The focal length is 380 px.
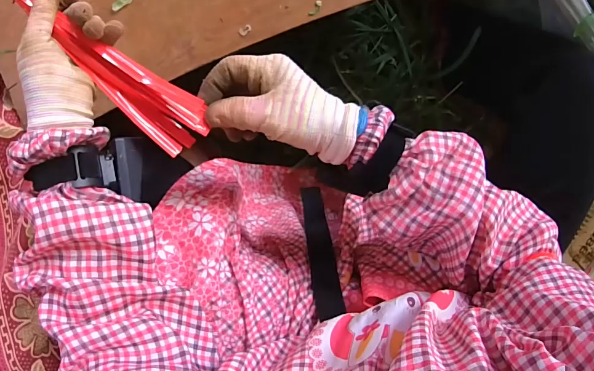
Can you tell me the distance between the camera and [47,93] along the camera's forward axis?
24.6 cm

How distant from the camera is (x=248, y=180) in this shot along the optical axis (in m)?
0.593

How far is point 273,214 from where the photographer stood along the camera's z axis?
568mm

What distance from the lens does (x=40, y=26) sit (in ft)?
0.789

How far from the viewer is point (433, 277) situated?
378 mm

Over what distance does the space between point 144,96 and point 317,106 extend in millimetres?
146

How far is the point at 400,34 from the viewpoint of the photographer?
23.51 inches

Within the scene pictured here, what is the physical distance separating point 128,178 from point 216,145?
0.401 meters

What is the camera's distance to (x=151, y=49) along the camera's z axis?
39.7cm

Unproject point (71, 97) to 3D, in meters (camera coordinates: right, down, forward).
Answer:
(-0.182, -0.075, 0.264)

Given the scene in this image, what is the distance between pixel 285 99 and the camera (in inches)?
11.61

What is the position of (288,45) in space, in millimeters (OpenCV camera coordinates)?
(-7, -244, 632)

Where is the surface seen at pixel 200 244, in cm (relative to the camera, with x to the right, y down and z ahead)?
(-9.2, 5.8, 35.3)

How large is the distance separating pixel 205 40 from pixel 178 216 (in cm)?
20.0

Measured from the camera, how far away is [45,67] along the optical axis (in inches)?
9.56
